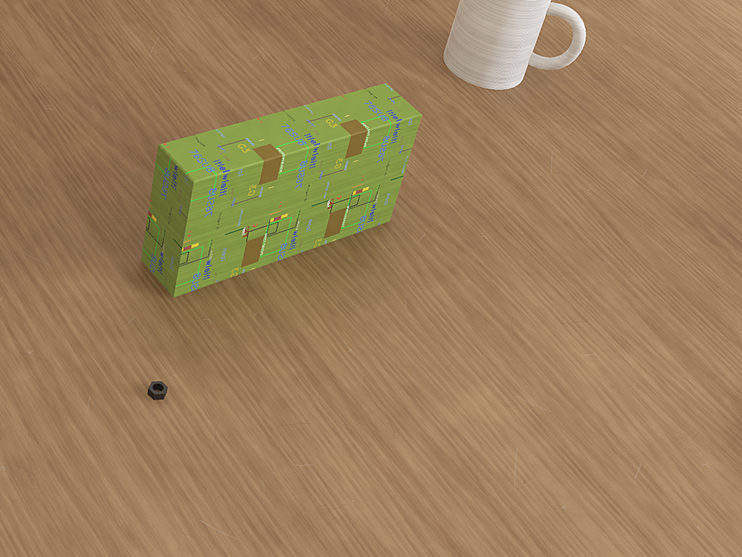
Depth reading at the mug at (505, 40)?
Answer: 1.030 m
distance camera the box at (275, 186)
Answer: 0.793 m
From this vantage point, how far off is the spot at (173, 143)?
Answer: 0.762 m
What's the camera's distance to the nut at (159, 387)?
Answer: 0.742 m
